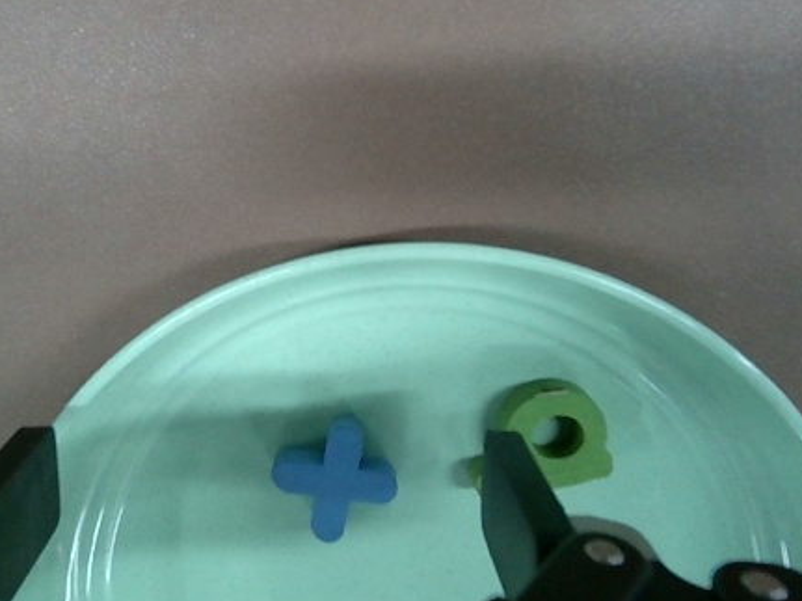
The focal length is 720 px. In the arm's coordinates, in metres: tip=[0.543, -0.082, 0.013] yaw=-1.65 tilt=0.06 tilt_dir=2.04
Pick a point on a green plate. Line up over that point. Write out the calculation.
Green plate: pixel (406, 337)
Going straight down, the gripper lands at: (276, 439)
Gap right in the picture ≈ 0.032 m
Gap up in the picture ≈ 0.027 m
Picture right, in the arm's axes = (cos(yaw), sin(yaw)) = (cos(-1.65), sin(-1.65)) = (-0.079, -0.997)
Picture up, in the arm's axes = (-sin(yaw), cos(yaw)) = (0.997, -0.079)
Move = gap right × picture right + gap up × picture up = 0.032 × (-0.079, -0.997) + 0.027 × (0.997, -0.079) = (0.024, -0.034) m
Target = tip + move = (0.543, -0.082) + (0.024, -0.034) = (0.567, -0.116) m
Length of the move = √(0.024² + (-0.034)²) = 0.042 m
Lined up already (within 0.02 m)? 0.042 ≥ 0.02, so no
